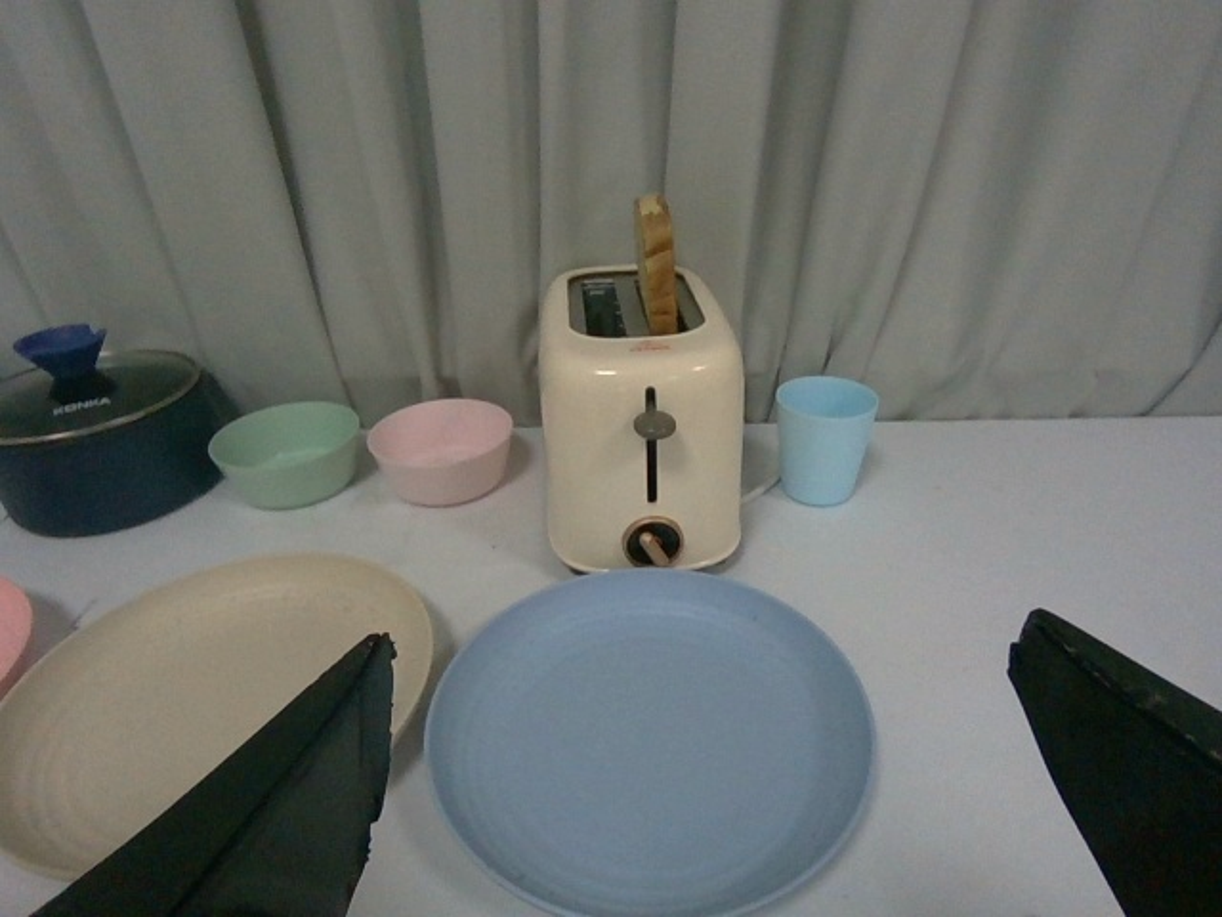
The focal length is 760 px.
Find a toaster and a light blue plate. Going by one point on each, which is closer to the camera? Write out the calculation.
Toaster: at (642, 409), depth ≈ 45.1 cm
Light blue plate: at (652, 736), depth ≈ 40.5 cm
Compare the depths: 40.5 < 45.1
Closer: light blue plate
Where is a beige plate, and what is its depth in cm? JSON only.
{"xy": [146, 698], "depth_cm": 43.2}
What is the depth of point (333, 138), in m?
0.578
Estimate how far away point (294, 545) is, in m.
0.573
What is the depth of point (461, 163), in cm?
57.0
